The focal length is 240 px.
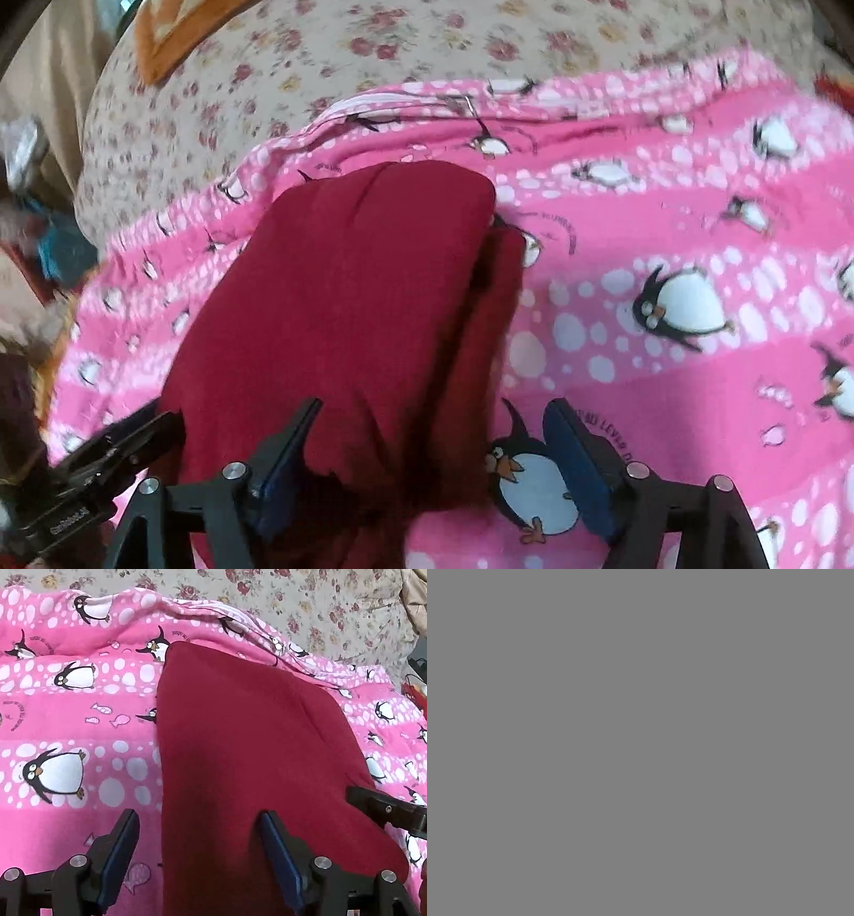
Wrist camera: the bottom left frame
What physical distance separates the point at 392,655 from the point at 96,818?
0.804 metres

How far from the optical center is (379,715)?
0.425 metres

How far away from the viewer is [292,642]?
1.227ft

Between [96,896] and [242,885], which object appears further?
[242,885]

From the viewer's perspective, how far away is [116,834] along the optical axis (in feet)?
0.293

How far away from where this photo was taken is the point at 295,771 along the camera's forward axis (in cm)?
16.0

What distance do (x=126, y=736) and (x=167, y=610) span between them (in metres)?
0.182

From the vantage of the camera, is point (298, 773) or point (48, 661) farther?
point (48, 661)

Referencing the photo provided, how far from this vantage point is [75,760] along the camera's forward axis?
0.538 feet

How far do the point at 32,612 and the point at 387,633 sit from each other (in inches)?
30.94

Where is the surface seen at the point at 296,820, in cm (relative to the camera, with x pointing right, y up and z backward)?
(5.1, -4.6, -13.5)

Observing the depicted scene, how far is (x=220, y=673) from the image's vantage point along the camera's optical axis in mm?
216

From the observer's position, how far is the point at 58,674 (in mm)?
236

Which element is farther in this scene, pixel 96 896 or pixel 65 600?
pixel 65 600

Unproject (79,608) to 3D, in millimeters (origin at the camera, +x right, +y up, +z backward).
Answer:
(-157, 166, -226)

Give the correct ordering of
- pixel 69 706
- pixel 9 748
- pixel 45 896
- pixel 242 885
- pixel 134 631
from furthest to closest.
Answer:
pixel 134 631 → pixel 69 706 → pixel 9 748 → pixel 242 885 → pixel 45 896

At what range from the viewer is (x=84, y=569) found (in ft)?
0.751

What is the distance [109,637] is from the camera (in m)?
0.265

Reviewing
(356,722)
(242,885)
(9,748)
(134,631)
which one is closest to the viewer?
(242,885)

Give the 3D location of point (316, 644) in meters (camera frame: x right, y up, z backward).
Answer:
(0.204, 0.196, -0.419)

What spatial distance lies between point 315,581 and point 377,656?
276 millimetres

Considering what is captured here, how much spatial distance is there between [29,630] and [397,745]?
2.130 ft

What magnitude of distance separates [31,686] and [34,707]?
47 millimetres
